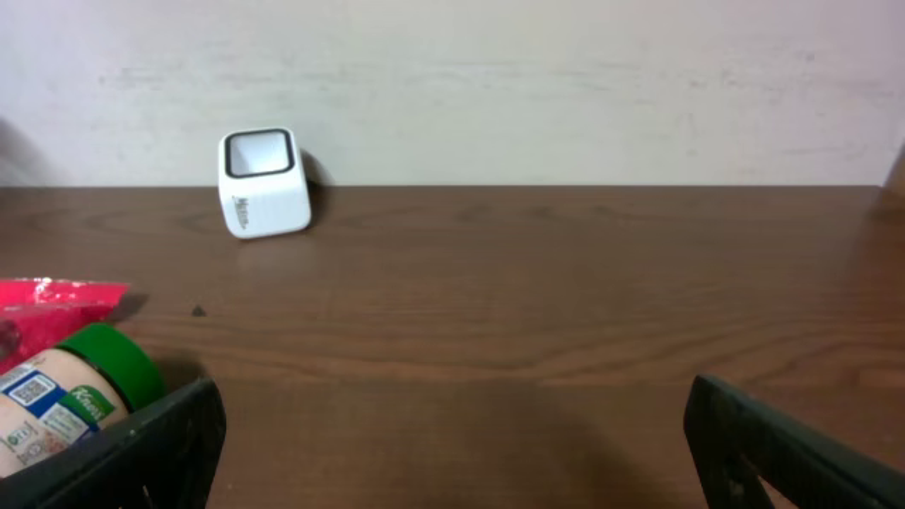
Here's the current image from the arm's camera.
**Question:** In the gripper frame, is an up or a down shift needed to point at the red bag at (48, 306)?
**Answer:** Down

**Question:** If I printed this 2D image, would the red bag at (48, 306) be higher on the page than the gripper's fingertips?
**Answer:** Yes

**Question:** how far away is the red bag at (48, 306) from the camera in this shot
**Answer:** ~34.0 centimetres

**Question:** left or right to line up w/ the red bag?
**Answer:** Left

